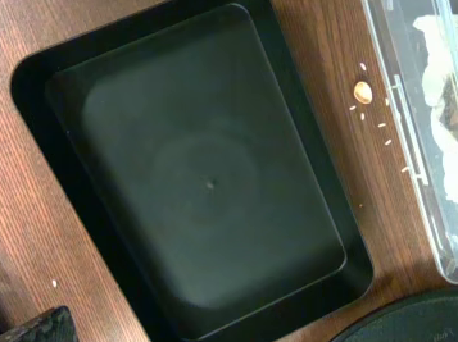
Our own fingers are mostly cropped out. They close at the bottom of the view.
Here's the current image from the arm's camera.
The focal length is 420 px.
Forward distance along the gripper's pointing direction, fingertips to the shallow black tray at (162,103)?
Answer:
25.1 centimetres forward.
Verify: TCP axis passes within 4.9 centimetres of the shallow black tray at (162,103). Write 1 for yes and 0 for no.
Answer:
0
